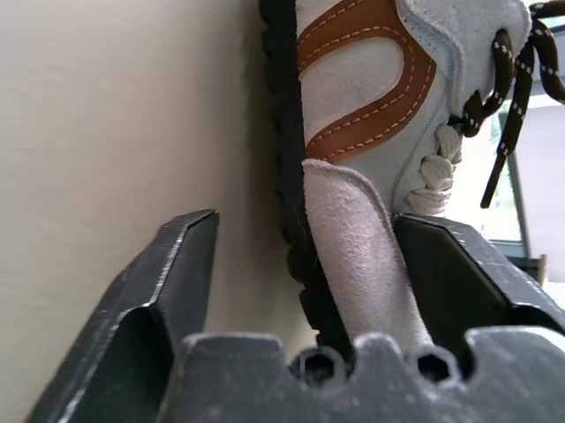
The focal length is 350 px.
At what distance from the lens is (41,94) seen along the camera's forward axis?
8.2 centimetres

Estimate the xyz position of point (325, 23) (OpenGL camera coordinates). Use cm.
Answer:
(1.4, 5.5, -10.2)

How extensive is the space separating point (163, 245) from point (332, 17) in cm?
8.0

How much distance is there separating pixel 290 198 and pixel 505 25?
82 millimetres

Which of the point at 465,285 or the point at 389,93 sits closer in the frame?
the point at 465,285

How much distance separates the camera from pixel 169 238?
0.076m

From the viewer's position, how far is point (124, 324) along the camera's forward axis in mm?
58

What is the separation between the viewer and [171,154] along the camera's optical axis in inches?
4.26

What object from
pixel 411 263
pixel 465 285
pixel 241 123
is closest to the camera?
pixel 465 285

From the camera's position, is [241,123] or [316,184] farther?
[241,123]

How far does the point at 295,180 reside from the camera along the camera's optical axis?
10.6cm

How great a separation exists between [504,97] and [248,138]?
0.086 meters

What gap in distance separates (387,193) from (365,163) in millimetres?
12

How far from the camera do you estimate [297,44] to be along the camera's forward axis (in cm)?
10.8

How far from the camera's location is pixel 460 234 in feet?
0.252

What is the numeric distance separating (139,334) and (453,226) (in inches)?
2.76

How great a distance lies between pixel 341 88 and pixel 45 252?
0.090 metres

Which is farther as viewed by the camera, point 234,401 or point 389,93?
point 389,93

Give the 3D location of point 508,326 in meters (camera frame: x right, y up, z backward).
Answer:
(0.041, -0.021, -0.061)

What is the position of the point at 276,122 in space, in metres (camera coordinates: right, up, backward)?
(0.000, 0.028, -0.110)

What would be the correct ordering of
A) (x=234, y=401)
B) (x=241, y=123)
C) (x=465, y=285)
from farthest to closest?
(x=241, y=123) → (x=465, y=285) → (x=234, y=401)

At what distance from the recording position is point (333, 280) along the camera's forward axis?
9.6 centimetres

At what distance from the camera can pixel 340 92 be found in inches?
4.06
